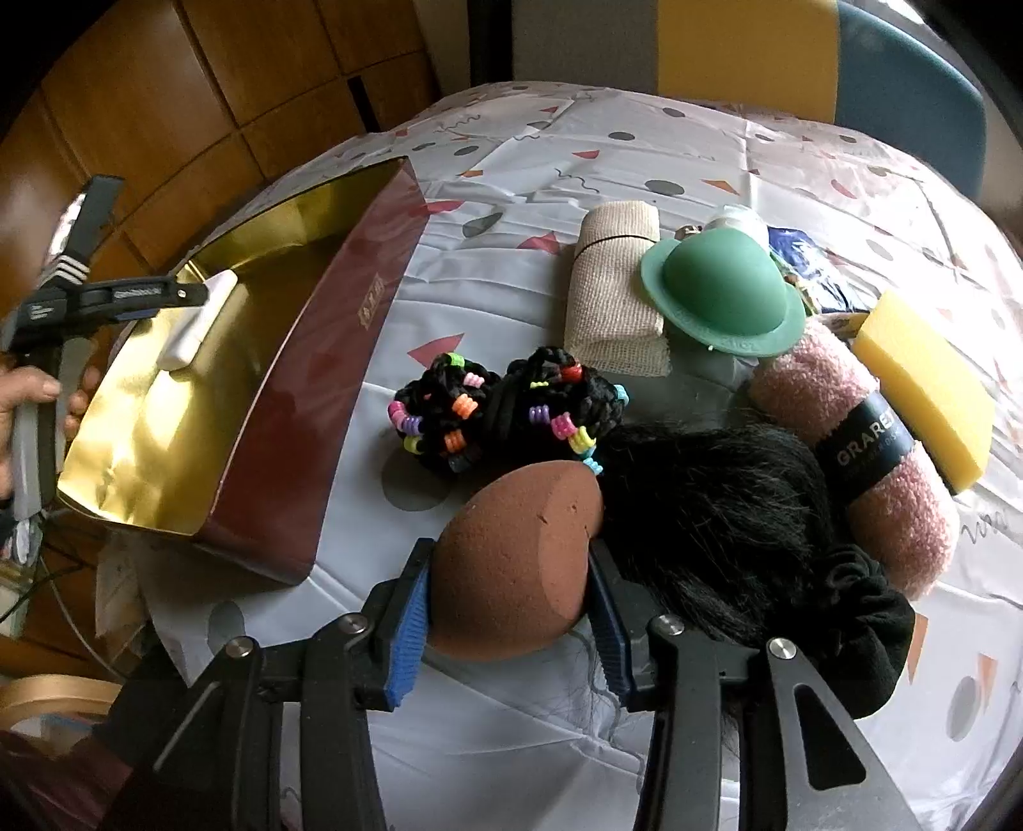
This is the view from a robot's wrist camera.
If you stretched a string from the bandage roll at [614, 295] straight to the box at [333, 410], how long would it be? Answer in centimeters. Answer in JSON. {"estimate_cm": 12.6}
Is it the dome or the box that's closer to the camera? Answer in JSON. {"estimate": "dome"}
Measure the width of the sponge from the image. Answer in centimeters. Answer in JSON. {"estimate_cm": 4.0}
